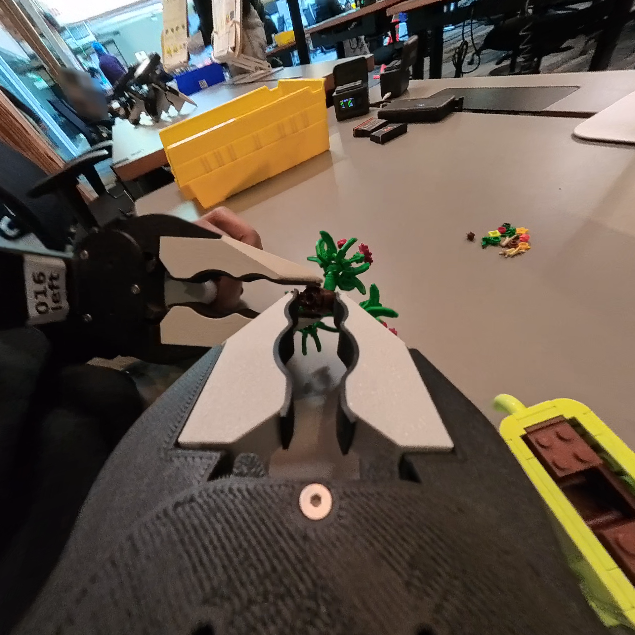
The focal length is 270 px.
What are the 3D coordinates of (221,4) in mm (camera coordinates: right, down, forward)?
(-367, -1195, 1017)

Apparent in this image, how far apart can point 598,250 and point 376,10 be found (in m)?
2.58

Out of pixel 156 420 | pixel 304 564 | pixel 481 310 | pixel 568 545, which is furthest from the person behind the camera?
pixel 481 310

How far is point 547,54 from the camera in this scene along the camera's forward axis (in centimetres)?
152.5

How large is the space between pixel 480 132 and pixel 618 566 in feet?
1.63

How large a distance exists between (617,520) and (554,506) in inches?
1.03

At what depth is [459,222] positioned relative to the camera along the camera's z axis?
0.27m

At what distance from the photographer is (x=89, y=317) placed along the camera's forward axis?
6.81 inches

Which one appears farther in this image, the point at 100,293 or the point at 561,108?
the point at 561,108

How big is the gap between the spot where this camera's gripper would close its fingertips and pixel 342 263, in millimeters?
25

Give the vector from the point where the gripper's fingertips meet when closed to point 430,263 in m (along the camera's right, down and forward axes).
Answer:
(0.105, -0.036, 0.094)

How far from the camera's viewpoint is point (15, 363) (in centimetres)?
18.3

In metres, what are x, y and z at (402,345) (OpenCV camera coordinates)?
(0.030, 0.010, 0.095)

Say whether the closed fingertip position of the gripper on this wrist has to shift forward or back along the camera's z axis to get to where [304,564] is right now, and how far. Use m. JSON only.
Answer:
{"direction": "back", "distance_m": 0.110}

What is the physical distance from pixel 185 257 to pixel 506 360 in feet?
0.70

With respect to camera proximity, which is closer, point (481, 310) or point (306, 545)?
point (306, 545)

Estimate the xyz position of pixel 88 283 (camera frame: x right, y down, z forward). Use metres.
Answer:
(-0.146, -0.021, 0.170)

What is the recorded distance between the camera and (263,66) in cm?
111.7

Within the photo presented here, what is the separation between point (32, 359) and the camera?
0.642 feet

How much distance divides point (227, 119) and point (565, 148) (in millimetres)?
592

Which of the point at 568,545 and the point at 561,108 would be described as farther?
the point at 561,108

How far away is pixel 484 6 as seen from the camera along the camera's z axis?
1373mm

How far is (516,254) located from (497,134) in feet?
0.89

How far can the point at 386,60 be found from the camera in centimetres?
248.8

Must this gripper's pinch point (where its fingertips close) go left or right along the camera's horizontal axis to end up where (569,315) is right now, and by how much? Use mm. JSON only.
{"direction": "right", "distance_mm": 171}

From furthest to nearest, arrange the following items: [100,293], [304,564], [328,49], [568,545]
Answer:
[328,49] → [100,293] → [568,545] → [304,564]

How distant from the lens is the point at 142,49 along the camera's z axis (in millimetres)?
4267
